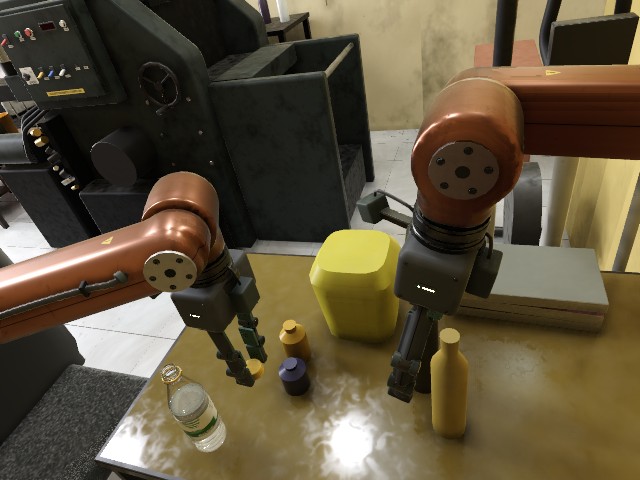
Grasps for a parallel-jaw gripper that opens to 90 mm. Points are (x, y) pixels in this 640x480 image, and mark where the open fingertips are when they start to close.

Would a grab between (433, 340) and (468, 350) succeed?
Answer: Yes

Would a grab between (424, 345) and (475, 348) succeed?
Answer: Yes

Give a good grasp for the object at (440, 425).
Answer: [[428, 344], [470, 358]]

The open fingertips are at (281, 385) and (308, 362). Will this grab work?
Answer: Yes

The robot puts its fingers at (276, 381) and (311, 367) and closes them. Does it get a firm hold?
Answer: Yes

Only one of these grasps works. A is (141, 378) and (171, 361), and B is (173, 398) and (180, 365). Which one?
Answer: B

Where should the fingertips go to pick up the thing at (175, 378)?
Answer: [[161, 392], [190, 372]]

